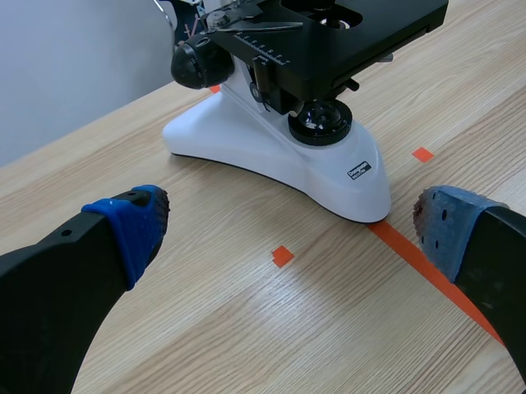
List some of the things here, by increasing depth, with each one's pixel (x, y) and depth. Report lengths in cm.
1. white and black microscope: [281, 67], 22.0 cm
2. orange tape piece: [399, 243], 32.8 cm
3. orange tape piece: [282, 255], 33.7 cm
4. orange tape piece: [422, 154], 39.3 cm

